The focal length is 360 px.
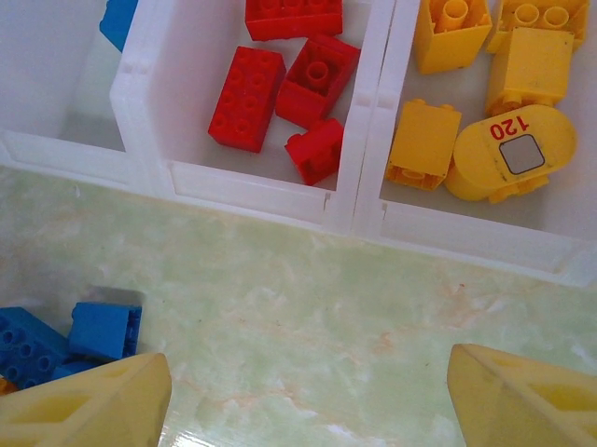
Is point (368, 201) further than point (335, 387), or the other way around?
point (335, 387)

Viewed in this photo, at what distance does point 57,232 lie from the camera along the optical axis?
0.264m

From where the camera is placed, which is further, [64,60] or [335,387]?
[64,60]

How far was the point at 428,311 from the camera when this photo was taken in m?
0.217

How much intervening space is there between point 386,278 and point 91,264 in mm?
203

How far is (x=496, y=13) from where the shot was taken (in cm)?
21.6

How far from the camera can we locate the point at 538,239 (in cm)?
17.4

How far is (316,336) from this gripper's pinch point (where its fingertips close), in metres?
0.136

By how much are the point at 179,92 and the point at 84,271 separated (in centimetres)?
14.6

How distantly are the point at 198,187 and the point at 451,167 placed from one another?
144mm

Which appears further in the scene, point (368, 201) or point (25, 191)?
point (25, 191)

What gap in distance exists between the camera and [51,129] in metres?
0.267

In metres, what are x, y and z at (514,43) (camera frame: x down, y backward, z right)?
(-0.101, -0.201, 0.119)

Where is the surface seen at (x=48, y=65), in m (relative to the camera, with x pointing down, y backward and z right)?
(-0.112, -0.254, -0.179)

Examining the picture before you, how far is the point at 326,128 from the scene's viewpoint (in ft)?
0.647

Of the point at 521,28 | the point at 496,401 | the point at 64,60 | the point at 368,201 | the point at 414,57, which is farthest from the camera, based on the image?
the point at 64,60

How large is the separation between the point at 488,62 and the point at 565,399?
0.736ft

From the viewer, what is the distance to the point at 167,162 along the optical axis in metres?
0.206

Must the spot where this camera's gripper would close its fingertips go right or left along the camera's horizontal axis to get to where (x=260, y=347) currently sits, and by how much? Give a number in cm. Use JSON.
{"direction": "left", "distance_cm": 2.7}

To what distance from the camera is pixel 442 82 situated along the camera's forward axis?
23.5 cm

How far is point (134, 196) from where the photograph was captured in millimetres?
259

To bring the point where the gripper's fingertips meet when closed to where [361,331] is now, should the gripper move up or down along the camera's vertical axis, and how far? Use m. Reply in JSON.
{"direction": "down", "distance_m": 0.029}

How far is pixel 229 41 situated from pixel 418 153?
0.152m

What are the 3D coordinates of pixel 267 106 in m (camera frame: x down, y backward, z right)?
(-0.075, -0.233, -0.022)

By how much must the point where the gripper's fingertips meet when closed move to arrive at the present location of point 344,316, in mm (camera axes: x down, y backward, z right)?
(20, -131, 25)

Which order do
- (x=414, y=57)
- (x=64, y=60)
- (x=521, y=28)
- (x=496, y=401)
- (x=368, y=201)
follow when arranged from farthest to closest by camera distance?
(x=64, y=60)
(x=414, y=57)
(x=521, y=28)
(x=368, y=201)
(x=496, y=401)
